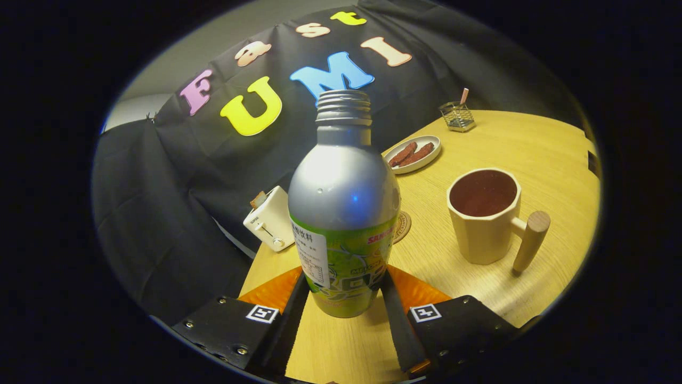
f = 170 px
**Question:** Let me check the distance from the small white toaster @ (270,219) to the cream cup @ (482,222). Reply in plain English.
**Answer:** About 0.441 metres, straight-line.

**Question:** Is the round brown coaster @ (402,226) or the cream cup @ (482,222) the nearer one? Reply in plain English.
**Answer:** That would be the cream cup.

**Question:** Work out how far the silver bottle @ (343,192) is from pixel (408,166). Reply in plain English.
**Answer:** It's about 0.383 metres.

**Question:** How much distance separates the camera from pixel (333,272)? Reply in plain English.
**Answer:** Somewhere near 0.092 metres.

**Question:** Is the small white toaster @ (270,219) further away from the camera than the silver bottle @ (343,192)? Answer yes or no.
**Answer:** Yes

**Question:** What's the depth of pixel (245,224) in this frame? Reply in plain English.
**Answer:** It's 0.414 metres away.

